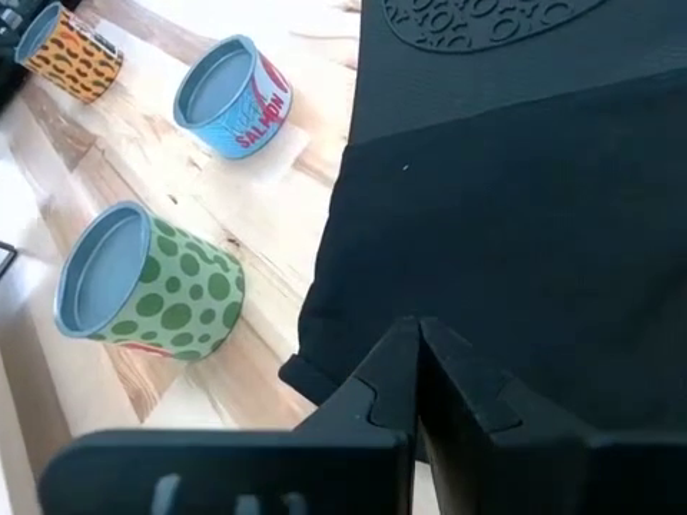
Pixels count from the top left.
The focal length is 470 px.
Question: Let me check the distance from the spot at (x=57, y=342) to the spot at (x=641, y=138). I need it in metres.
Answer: ~0.352 metres.

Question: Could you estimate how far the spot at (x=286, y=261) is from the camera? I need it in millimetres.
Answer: ~235 millimetres.

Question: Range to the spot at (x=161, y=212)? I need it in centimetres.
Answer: ~31.6 centimetres.

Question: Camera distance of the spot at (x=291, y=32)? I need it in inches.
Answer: ~12.4 inches.

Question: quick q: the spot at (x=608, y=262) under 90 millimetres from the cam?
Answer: No.

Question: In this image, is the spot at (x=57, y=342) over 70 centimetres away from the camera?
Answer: No.

